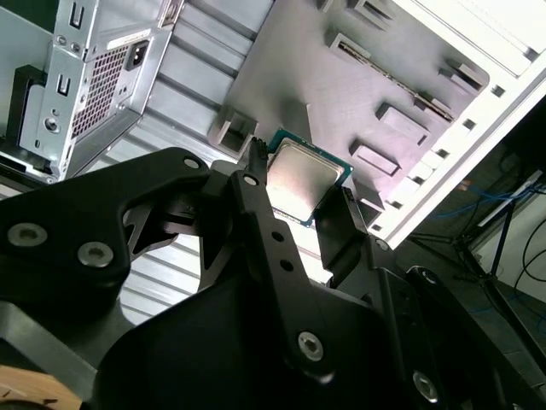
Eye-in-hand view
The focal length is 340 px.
> What's the distance to point (299,53) from the camera position? Answer in a sentence.
The depth of point (299,53) is 32.1 centimetres.
> What's the distance to point (446,32) from the camera position? Answer in a sentence.
The depth of point (446,32) is 31.0 centimetres.
> What's the distance to point (54,20) from the camera position? Answer in a sentence.
The depth of point (54,20) is 19.3 centimetres.
> What's the distance to point (295,324) from the camera position? Answer in a sentence.
The depth of point (295,324) is 6.7 centimetres.
> What's the distance to point (476,317) from the camera position? Answer in a sentence.
The depth of point (476,317) is 171.5 centimetres.
> What's the distance to point (264,272) from the camera position? Answer in a sentence.
The depth of point (264,272) is 7.7 centimetres.
> what is distance of point (194,161) to the camera
Answer in a sentence.
The distance between the lens and point (194,161) is 11.1 centimetres.
